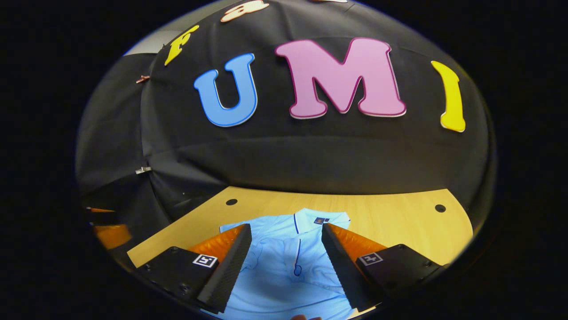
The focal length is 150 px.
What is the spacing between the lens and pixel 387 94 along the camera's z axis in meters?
0.27

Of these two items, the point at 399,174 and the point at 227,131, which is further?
the point at 227,131

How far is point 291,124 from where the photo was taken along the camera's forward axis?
0.41 meters

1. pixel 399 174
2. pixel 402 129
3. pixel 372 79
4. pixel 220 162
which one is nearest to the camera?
pixel 372 79

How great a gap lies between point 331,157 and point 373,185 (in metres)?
0.20

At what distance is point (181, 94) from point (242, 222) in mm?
648

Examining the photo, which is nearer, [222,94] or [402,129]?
[402,129]

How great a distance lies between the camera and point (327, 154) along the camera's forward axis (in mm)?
424

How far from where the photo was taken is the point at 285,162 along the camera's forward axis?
1.610 feet

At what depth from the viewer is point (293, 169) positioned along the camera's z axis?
1.631 ft

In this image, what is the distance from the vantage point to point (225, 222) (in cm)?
41.4

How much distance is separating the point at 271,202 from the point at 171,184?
22.41 inches

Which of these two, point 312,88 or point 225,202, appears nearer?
point 312,88

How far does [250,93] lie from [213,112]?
169mm

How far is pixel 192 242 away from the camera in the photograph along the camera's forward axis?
307 millimetres

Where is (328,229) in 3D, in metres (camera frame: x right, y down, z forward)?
(0.045, 0.076, 0.127)

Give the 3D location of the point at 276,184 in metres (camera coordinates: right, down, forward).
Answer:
(-0.033, 0.094, 0.567)

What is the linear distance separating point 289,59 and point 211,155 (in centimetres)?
50.3

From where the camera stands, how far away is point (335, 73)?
28.6 centimetres

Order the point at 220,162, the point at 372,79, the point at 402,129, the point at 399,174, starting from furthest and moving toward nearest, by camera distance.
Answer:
the point at 220,162 > the point at 399,174 > the point at 402,129 > the point at 372,79

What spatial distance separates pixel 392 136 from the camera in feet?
1.06

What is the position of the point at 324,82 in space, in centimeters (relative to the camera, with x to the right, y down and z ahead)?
(10.5, -24.5, 31.0)

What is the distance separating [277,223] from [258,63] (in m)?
0.56
